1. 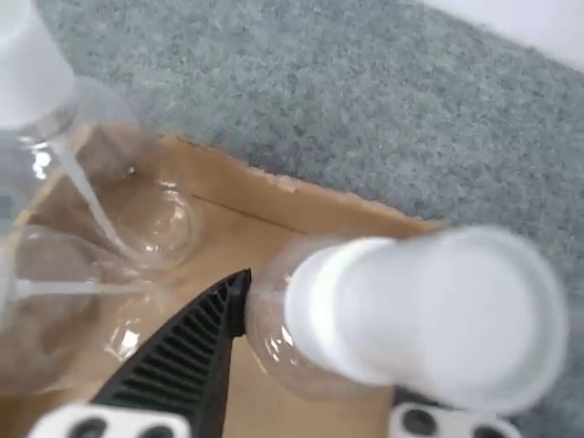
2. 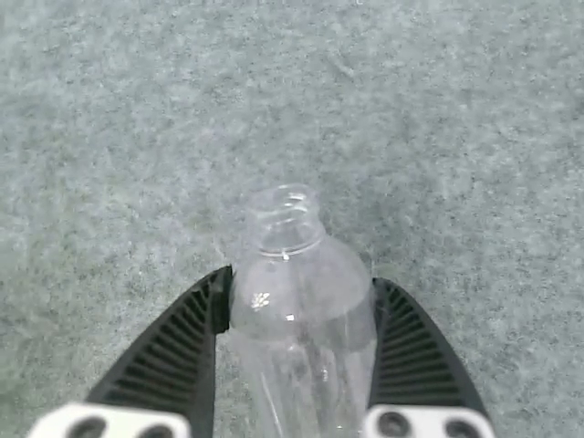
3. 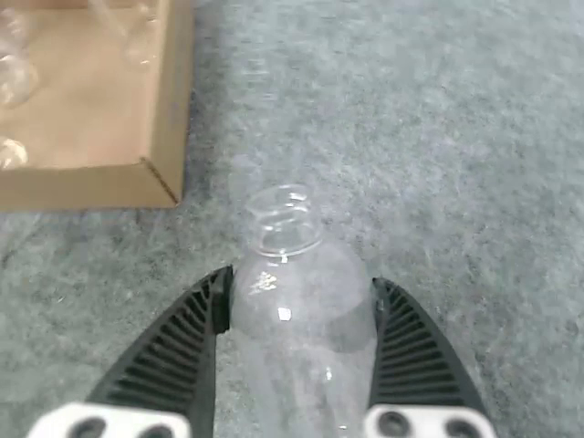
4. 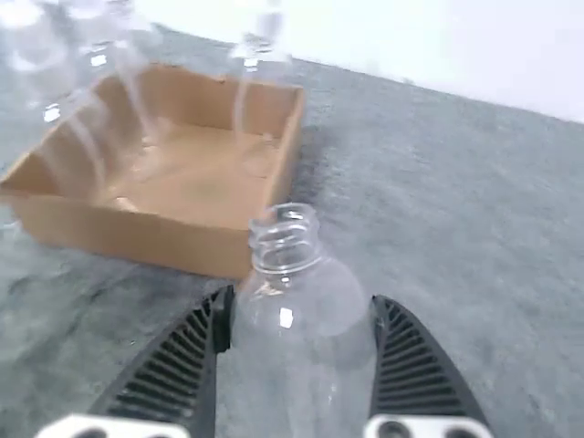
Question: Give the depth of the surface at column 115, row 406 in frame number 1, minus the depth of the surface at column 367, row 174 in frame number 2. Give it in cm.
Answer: -17.3 cm

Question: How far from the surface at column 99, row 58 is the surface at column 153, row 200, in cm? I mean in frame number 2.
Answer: 11.2 cm

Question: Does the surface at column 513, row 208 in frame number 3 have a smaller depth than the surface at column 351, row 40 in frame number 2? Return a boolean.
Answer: True

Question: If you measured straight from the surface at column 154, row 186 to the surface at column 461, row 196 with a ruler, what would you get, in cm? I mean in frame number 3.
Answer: 17.3 cm

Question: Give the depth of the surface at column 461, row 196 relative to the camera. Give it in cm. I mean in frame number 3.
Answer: 24.5 cm

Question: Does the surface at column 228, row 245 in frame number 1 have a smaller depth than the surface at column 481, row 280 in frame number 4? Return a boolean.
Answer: True

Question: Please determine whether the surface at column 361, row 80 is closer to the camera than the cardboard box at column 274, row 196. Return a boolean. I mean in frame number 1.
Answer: False

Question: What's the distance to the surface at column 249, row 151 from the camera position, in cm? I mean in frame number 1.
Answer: 20.6 cm

